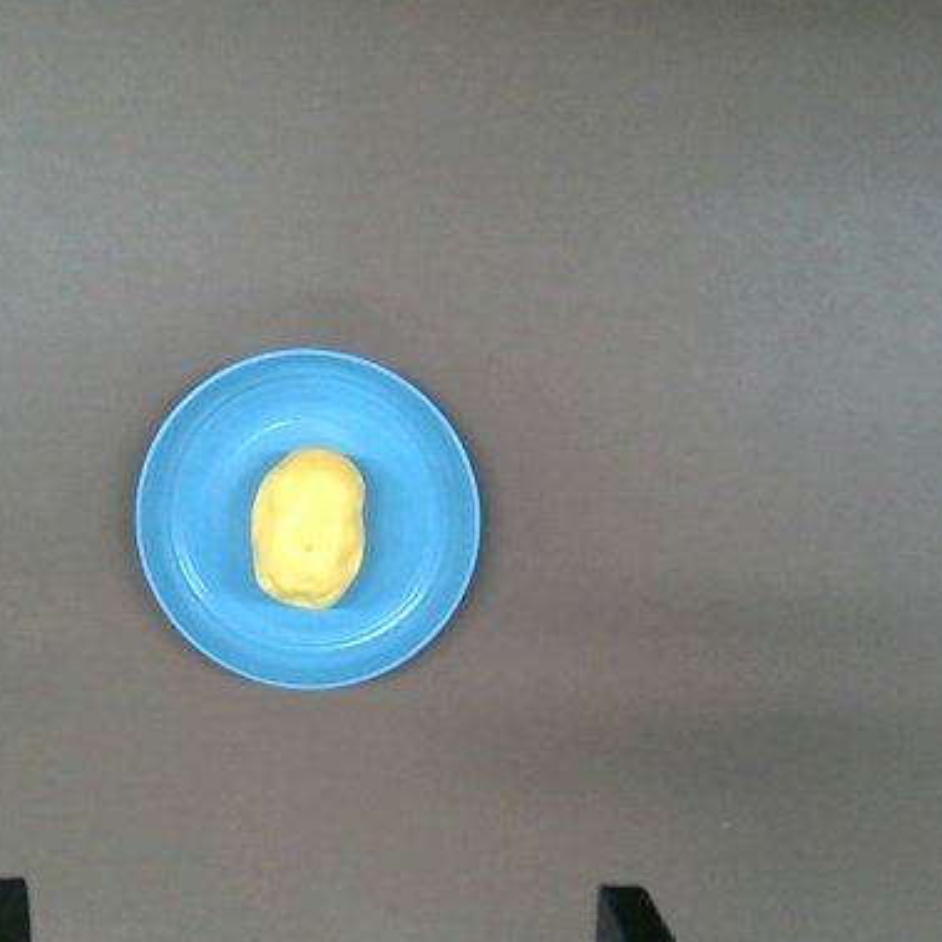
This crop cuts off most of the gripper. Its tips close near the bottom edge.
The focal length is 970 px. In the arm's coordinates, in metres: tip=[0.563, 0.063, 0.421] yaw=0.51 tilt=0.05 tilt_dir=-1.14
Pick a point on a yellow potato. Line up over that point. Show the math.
Yellow potato: at (311, 495)
Going straight down, the gripper lands at: (363, 549)
Offset right in the image ~ -0.028 m
Offset up in the image ~ 0.032 m
Image right, in the arm's axes = (cos(yaw), sin(yaw)) = (cos(0.51), sin(0.51)) = (0.873, 0.488)
Image up, in the arm's axes = (-sin(yaw), cos(yaw)) = (-0.488, 0.873)
Move = offset right * image right + offset up * image up = -0.028 * (0.873, 0.488) + 0.032 * (-0.488, 0.873) = (-0.040, 0.014) m
New position = tip + move = (0.563, 0.063) + (-0.040, 0.014) = (0.523, 0.077) m
Length of the move = sqrt((-0.040)**2 + 0.014**2) = 0.042 m
Lined up to begin with (within 0.02 m)? 0.042 >= 0.02, so no
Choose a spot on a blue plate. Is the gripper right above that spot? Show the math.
Blue plate: at (272, 403)
Going straight down, the gripper lands at: (363, 549)
Offset right in the image ~ -0.052 m
Offset up in the image ~ 0.081 m
Image right, in the arm's axes = (cos(yaw), sin(yaw)) = (cos(0.51), sin(0.51)) = (0.873, 0.488)
Image up, in the arm's axes = (-sin(yaw), cos(yaw)) = (-0.488, 0.873)
Move = offset right * image right + offset up * image up = -0.052 * (0.873, 0.488) + 0.081 * (-0.488, 0.873) = (-0.085, 0.045) m
New position = tip + move = (0.563, 0.063) + (-0.085, 0.045) = (0.478, 0.108) m
Length of the move = sqrt((-0.085)**2 + 0.045**2) = 0.096 m
Lined up (within 0.02 m)? 0.096 >= 0.02, so no
